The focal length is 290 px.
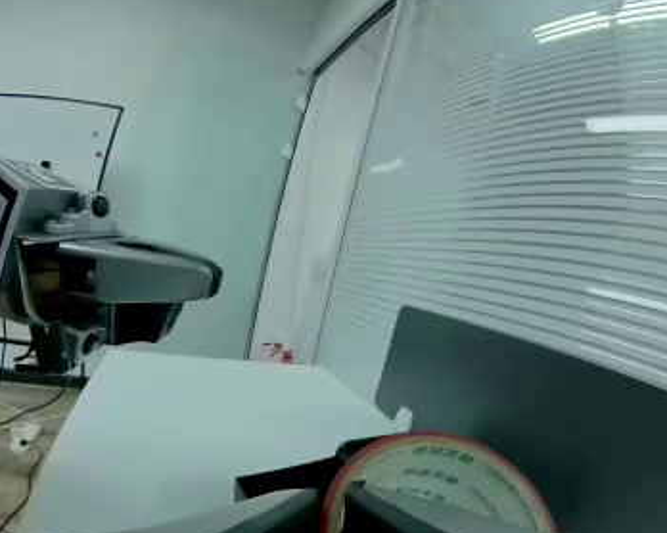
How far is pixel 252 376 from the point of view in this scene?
635 millimetres

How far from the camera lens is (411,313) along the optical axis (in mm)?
562

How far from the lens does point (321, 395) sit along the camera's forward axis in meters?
0.614

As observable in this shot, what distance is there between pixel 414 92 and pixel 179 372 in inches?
38.45

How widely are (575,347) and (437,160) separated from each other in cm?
51.5

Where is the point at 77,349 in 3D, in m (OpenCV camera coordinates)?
(-0.184, 0.049, 0.162)

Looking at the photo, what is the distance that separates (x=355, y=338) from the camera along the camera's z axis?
2.524ft

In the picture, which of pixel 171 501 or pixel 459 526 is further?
pixel 171 501

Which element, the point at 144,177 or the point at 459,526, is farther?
the point at 144,177

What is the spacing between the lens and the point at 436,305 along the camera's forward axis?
580mm

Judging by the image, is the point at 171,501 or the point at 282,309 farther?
the point at 282,309

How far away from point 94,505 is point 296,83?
2.129 metres

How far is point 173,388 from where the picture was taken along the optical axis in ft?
1.562

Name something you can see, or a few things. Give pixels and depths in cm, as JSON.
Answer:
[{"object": "tape roll", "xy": [460, 476], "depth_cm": 10.2}]

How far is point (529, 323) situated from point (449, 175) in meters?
0.379

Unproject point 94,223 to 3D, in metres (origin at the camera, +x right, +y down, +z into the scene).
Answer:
(-0.179, -0.042, 0.190)

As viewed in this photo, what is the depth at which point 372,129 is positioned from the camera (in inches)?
37.74

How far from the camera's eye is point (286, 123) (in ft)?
5.801
